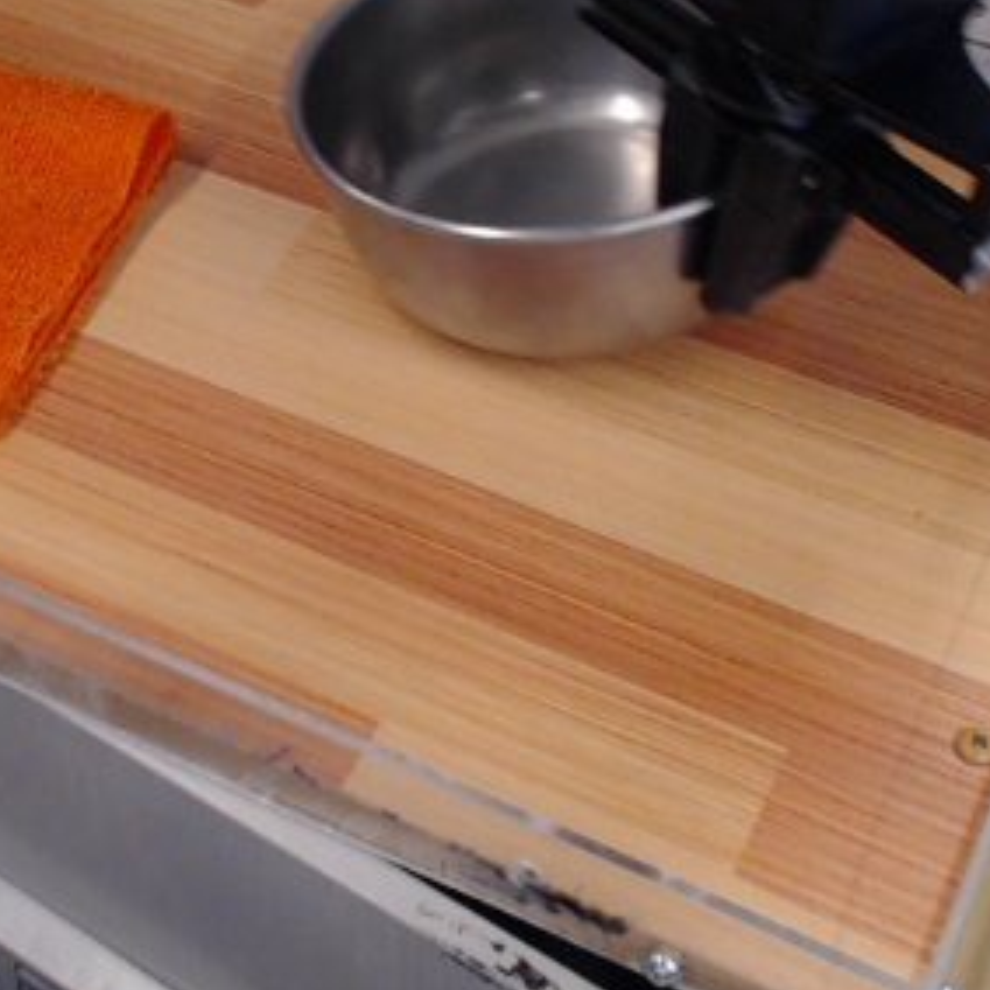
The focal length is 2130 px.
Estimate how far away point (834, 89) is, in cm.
38.5
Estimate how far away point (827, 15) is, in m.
0.377
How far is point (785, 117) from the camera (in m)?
0.406
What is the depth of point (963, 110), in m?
0.381
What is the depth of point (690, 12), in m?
0.427
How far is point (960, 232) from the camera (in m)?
0.385
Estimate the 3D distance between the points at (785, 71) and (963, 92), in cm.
3.2
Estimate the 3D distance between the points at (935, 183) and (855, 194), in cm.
1.5
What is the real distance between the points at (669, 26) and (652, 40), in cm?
0.6
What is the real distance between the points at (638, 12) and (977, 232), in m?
0.083
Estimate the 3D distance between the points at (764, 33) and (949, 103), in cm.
3.5
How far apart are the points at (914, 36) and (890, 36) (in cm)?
0.7
